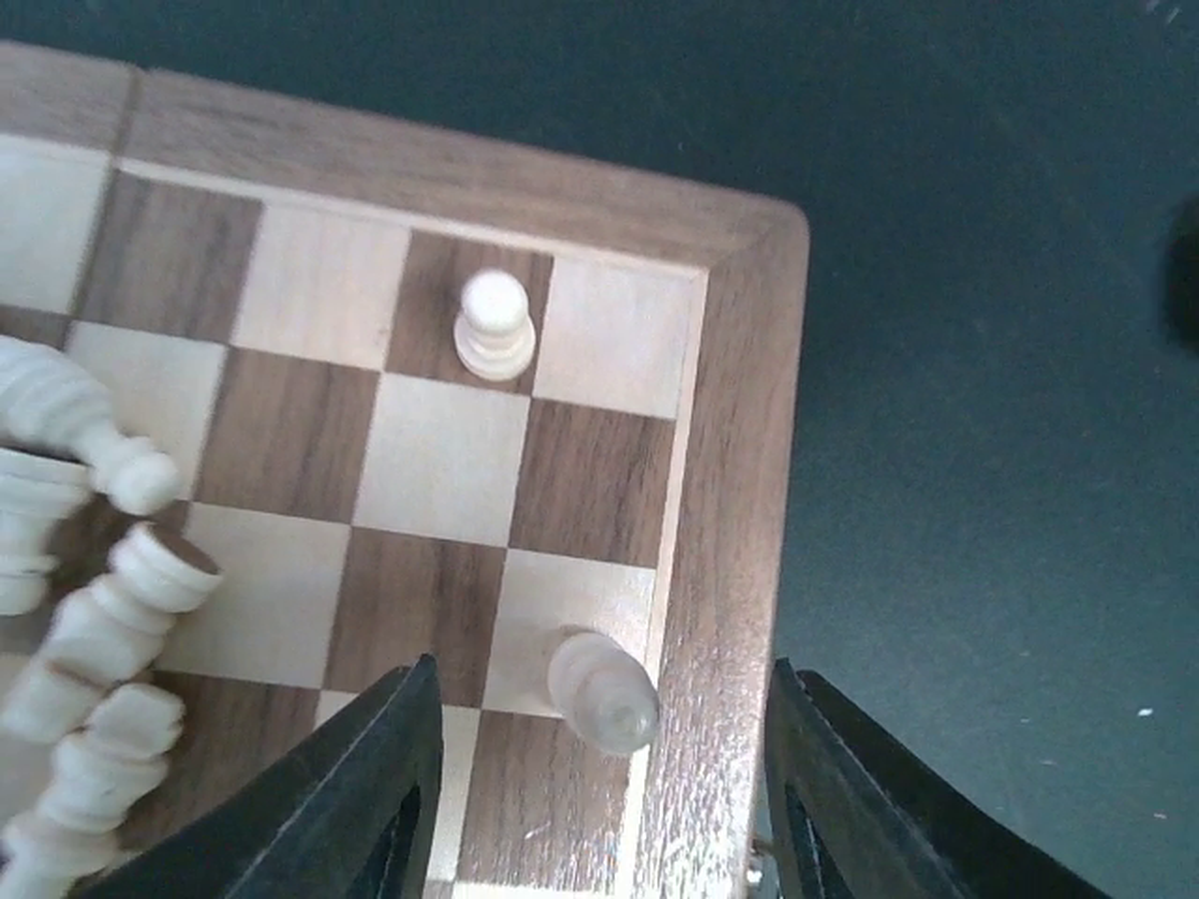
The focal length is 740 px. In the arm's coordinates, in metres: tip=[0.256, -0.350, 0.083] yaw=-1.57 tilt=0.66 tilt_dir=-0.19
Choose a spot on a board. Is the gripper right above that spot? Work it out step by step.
Board: pixel (248, 257)
Going straight down, the gripper lands at: (601, 701)
Gap right in the image ~ -0.066 m
Gap up in the image ~ 0.079 m
Image right, in the arm's axes = (cos(yaw), sin(yaw)) = (cos(-1.57), sin(-1.57)) = (0.001, -1.000)
Image up, in the arm's axes = (-sin(yaw), cos(yaw)) = (1.000, 0.001)
Move = gap right * image right + gap up * image up = -0.066 * (0.001, -1.000) + 0.079 * (1.000, 0.001) = (0.079, 0.066) m
New position = tip + move = (0.256, -0.350) + (0.079, 0.066) = (0.335, -0.284) m
Length of the move = sqrt(0.079**2 + 0.066**2) = 0.103 m
Lined up (within 0.02 m)? 0.103 >= 0.02, so no
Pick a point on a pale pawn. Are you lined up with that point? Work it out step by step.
Pale pawn: pixel (57, 407)
Going straight down, the gripper lands at: (601, 701)
Gap right in the image ~ -0.090 m
Gap up in the image ~ 0.044 m
Image right, in the arm's axes = (cos(yaw), sin(yaw)) = (cos(-1.57), sin(-1.57)) = (0.001, -1.000)
Image up, in the arm's axes = (-sin(yaw), cos(yaw)) = (1.000, 0.001)
Move = gap right * image right + gap up * image up = -0.090 * (0.001, -1.000) + 0.044 * (1.000, 0.001) = (0.044, 0.090) m
New position = tip + move = (0.256, -0.350) + (0.044, 0.090) = (0.300, -0.260) m
Length of the move = sqrt(0.044**2 + 0.090**2) = 0.100 m
Lined up (within 0.02 m)? 0.100 >= 0.02, so no
